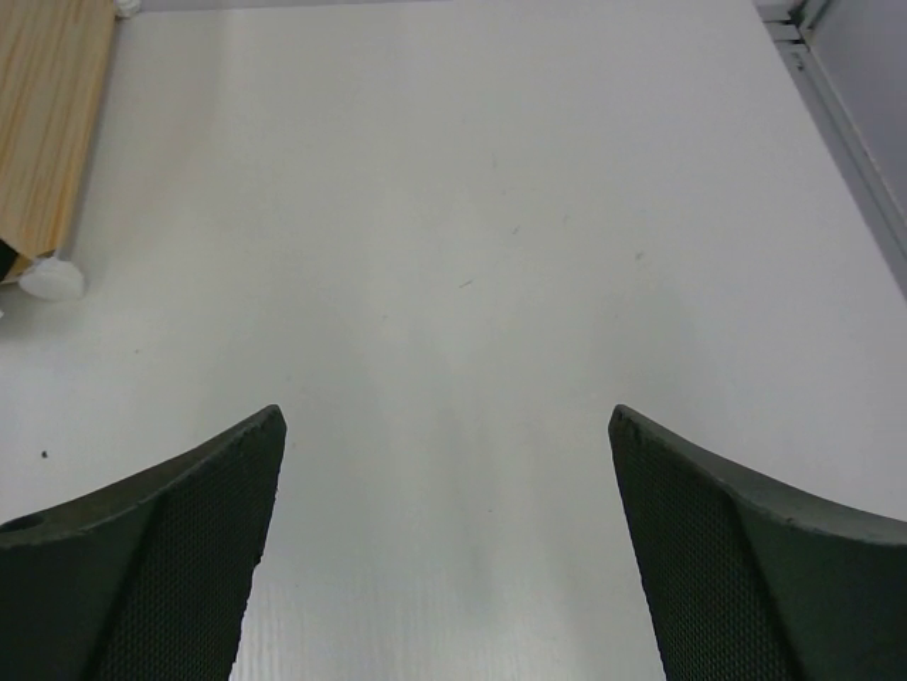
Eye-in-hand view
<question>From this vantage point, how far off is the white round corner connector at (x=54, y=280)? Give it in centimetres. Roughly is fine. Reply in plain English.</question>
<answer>Around 37 cm.</answer>
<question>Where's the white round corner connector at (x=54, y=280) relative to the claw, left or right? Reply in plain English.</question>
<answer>I'd say left.</answer>
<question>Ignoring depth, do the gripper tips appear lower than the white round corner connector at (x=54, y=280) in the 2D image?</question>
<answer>Yes.</answer>
